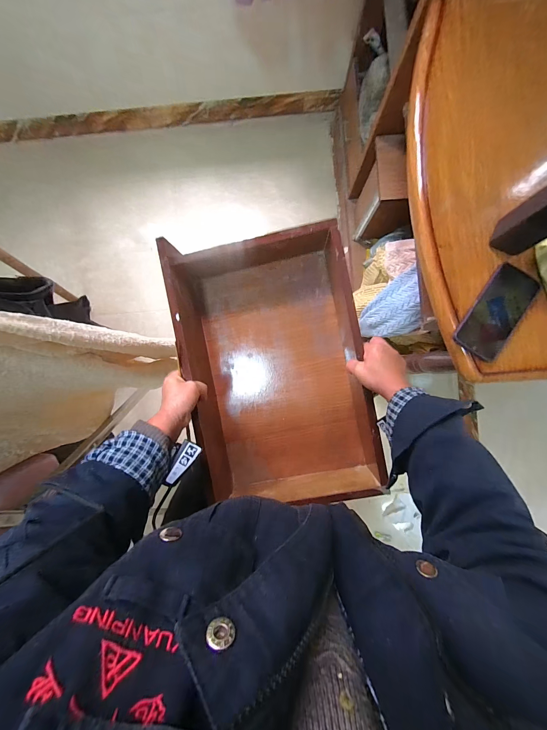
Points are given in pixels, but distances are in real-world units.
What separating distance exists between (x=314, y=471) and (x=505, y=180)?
0.64 m

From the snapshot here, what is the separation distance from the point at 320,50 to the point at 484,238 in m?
1.01

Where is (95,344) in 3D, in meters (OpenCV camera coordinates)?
(-0.256, -0.029, 0.406)

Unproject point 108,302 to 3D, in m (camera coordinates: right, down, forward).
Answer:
(-0.722, -0.273, 1.235)

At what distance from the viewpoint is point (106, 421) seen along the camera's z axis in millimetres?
772

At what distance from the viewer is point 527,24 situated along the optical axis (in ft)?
1.63

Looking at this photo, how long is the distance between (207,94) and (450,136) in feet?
3.23

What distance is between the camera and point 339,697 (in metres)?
0.14

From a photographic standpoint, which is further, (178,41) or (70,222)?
(70,222)

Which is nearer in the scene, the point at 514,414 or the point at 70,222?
the point at 514,414

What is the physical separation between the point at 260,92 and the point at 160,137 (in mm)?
445

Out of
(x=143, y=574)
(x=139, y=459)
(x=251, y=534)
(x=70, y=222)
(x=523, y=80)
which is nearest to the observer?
(x=143, y=574)

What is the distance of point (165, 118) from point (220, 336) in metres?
1.29

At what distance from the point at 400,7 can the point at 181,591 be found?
4.061 feet

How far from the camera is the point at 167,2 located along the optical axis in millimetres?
855

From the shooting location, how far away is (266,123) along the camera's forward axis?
122.8 cm

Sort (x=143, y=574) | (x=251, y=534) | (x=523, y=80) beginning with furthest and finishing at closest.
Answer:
(x=523, y=80) → (x=251, y=534) → (x=143, y=574)

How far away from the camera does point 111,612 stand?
0.14 m

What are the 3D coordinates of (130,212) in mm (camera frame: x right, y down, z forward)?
(-604, -644, 1191)

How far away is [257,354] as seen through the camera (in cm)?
59.1

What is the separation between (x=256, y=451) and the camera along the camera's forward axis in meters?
0.60

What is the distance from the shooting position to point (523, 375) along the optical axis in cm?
49.5

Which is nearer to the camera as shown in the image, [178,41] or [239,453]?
[239,453]
